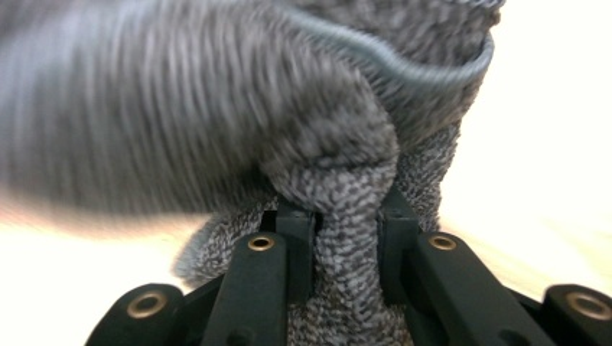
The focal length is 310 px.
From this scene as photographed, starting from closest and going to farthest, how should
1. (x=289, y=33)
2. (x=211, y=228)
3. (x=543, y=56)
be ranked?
1. (x=289, y=33)
2. (x=211, y=228)
3. (x=543, y=56)

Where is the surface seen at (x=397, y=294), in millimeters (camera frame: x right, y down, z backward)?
(24, 31, -80)

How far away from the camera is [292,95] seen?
0.230 feet

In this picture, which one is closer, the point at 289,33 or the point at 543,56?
the point at 289,33

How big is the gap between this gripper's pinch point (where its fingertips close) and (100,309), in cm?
11.8

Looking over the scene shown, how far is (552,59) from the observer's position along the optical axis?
160mm

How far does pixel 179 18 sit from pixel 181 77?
0.040ft

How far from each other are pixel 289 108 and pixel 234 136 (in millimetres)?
15

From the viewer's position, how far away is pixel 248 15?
0.066m

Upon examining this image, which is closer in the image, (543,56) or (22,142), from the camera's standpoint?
(22,142)

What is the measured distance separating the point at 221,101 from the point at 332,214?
3.7 cm

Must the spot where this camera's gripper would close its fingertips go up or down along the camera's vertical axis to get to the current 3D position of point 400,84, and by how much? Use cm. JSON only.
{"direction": "up", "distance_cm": 2.7}

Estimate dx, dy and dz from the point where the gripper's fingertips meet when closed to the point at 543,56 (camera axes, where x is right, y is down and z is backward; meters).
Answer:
(0.114, -0.066, -0.048)

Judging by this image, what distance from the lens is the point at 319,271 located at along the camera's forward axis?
0.080m

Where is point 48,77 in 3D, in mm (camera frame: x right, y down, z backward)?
(-54, -20, -65)

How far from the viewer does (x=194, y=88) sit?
6.9 cm

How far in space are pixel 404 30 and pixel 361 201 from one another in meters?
0.040

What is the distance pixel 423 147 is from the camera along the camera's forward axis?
0.302ft

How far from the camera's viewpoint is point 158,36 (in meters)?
0.065

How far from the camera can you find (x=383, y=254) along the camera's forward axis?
79mm

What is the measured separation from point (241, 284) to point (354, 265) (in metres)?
0.029

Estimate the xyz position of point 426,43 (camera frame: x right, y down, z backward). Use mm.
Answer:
(27, -29, -71)

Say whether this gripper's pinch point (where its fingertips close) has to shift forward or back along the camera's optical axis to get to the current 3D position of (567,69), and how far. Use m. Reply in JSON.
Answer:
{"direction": "forward", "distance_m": 0.045}

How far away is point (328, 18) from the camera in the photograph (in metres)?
0.066

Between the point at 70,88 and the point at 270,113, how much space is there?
4.3cm

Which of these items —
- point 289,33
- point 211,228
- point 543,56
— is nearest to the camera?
point 289,33

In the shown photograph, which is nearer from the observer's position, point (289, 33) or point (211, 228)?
point (289, 33)
